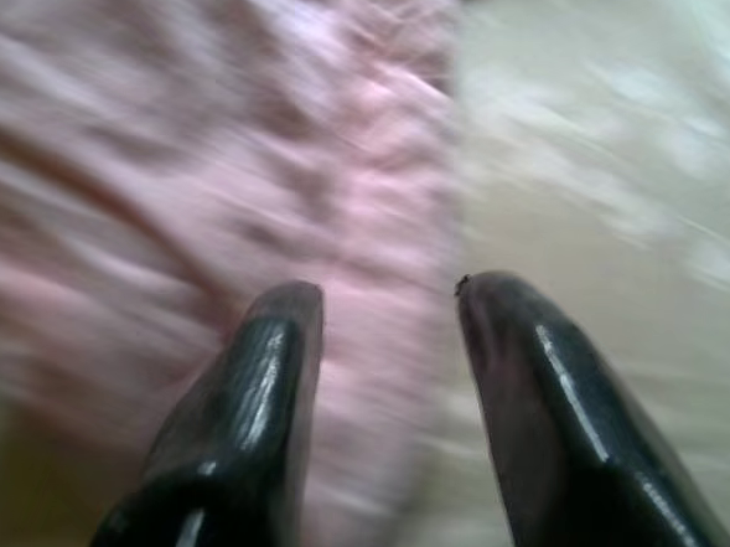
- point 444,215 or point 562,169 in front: Point 444,215.
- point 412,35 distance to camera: 232 mm.
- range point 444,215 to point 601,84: 168 mm.
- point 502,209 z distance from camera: 198 mm.
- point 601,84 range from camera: 278 mm.
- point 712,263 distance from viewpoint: 206 mm.
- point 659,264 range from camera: 204 mm.
